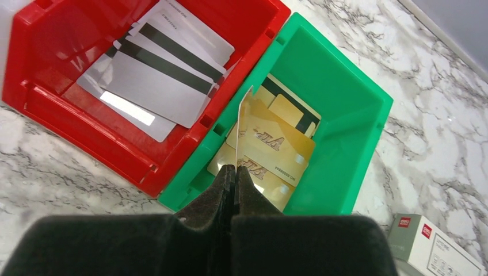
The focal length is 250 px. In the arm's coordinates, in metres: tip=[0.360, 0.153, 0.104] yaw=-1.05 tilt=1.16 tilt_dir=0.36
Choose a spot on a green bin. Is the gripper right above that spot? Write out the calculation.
Green bin: at (351, 109)
Where the gripper would land: (207, 183)
Offset right in the image ≈ 0.131 m
Offset up in the image ≈ 0.071 m
Image right, in the arm's axes = (cos(yaw), sin(yaw)) = (cos(-1.05), sin(-1.05)) = (0.498, -0.867)
Image up, in the arm's axes = (-sin(yaw), cos(yaw)) = (0.867, 0.498)
Move = offset right × image right + offset up × image up = 0.131 × (0.498, -0.867) + 0.071 × (0.867, 0.498) = (0.127, -0.078) m
Goal = tip + move = (0.360, 0.153) + (0.127, -0.078) = (0.487, 0.075) m
Distance to move = √(0.127² + (-0.078)²) = 0.149 m
Lined up (within 0.02 m)? 0.149 ≥ 0.02, so no
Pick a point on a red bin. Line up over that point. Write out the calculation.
Red bin: at (52, 52)
Where the gripper would land: (207, 183)
Offset right in the image ≈ -0.116 m
Offset up in the image ≈ 0.078 m
Image right, in the arm's axes = (cos(yaw), sin(yaw)) = (cos(-1.05), sin(-1.05)) = (0.498, -0.867)
Image up, in the arm's axes = (-sin(yaw), cos(yaw)) = (0.867, 0.498)
Move = offset right × image right + offset up × image up = -0.116 × (0.498, -0.867) + 0.078 × (0.867, 0.498) = (0.010, 0.139) m
Goal = tip + move = (0.360, 0.153) + (0.010, 0.139) = (0.370, 0.292) m
Distance to move = √(0.010² + 0.139²) = 0.139 m
Already lined up (within 0.02 m)? 0.139 ≥ 0.02, so no
